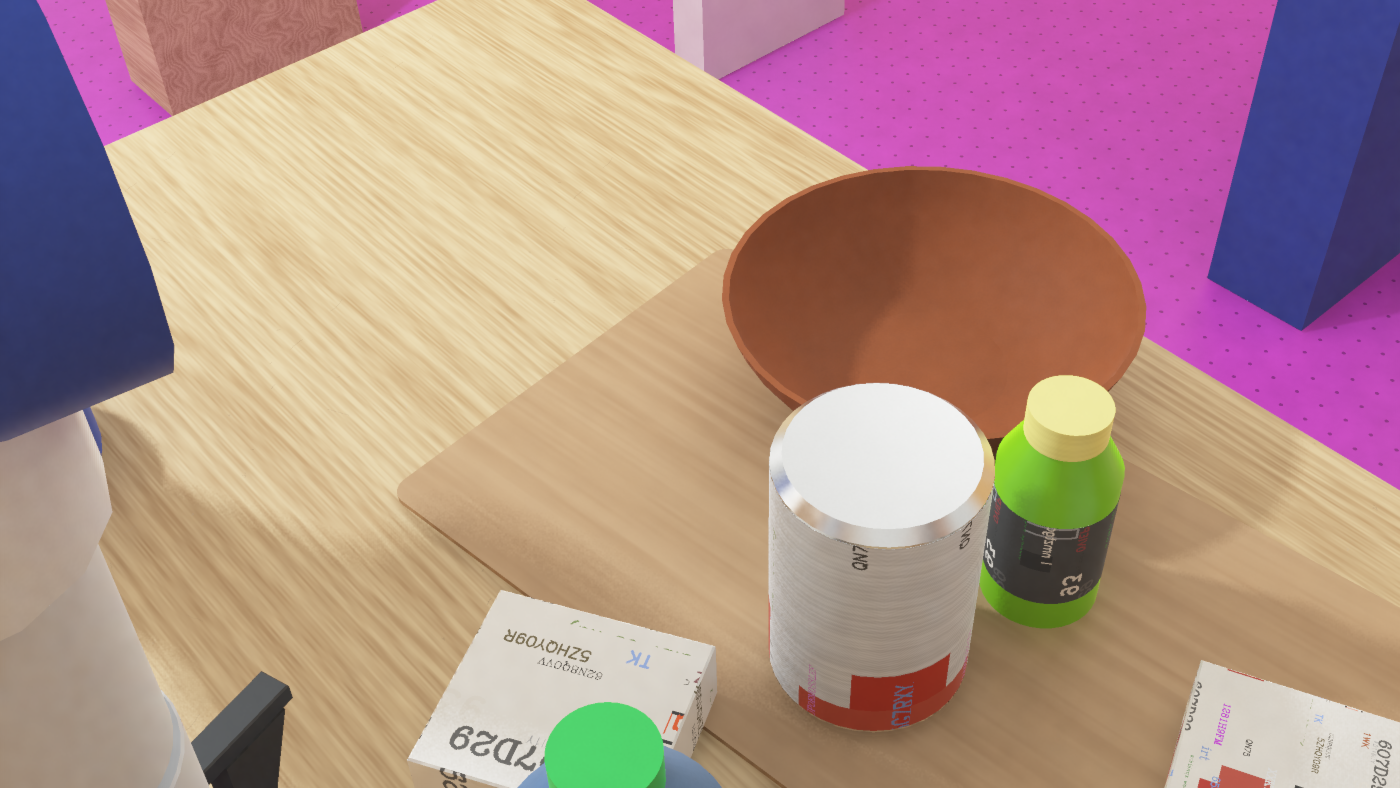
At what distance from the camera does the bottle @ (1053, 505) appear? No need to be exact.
Seen from the camera, the bottle @ (1053, 505) lies at a depth of 556 mm.
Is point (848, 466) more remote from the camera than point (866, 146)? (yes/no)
no
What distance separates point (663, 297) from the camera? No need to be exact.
From the viewpoint of this photo, point (663, 297) is 747 mm away.
